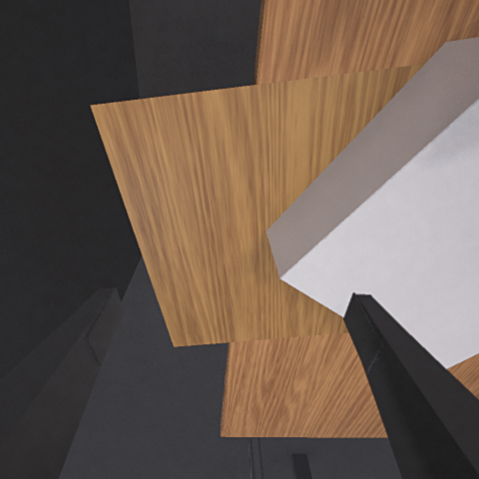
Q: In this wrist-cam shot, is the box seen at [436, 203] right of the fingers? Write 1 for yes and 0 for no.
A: 1
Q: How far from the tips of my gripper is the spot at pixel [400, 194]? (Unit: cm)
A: 13.9
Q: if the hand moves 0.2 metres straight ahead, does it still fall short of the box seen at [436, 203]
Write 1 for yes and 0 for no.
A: 0
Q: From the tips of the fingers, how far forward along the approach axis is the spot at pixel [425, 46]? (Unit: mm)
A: 165
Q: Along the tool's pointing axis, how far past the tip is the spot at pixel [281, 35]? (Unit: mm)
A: 159
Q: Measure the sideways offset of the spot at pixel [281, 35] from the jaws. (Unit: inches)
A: right: 1.3
